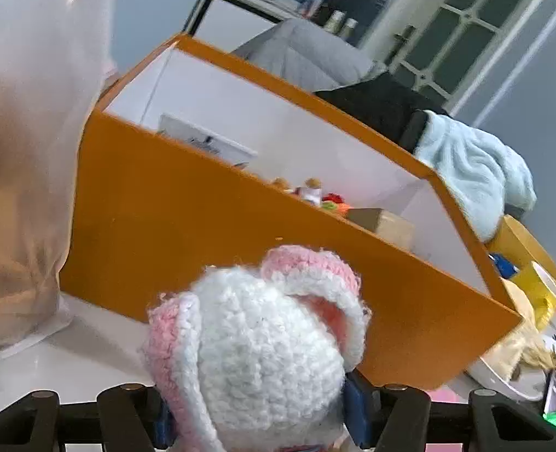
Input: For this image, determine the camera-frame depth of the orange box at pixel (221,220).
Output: I'd estimate 189 mm.
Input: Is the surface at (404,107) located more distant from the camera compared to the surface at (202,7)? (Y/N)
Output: N
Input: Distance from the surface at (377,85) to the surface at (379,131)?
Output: Around 105 mm, point to point.
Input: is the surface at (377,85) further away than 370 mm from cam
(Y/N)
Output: Y
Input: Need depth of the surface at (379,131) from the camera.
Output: Its depth is about 887 mm.
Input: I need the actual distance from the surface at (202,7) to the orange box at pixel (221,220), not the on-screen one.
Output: I get 1754 mm.
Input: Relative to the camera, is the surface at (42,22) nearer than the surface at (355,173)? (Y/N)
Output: Y
